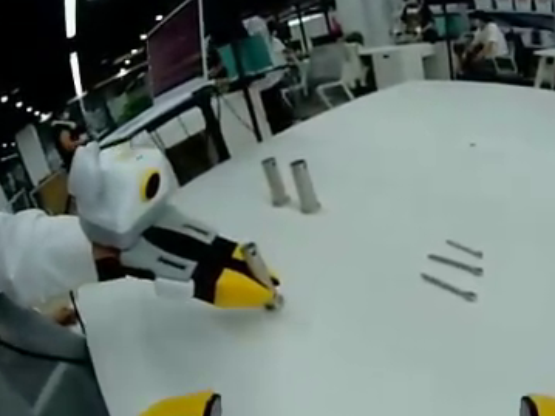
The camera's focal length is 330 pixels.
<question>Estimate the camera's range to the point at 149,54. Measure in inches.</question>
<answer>35.7 in</answer>
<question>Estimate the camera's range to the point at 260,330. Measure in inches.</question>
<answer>10.2 in</answer>
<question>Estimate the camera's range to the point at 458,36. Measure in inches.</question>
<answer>121.7 in</answer>
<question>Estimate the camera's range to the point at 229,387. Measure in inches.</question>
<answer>8.6 in</answer>
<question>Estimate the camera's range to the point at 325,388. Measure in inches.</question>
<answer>7.5 in</answer>
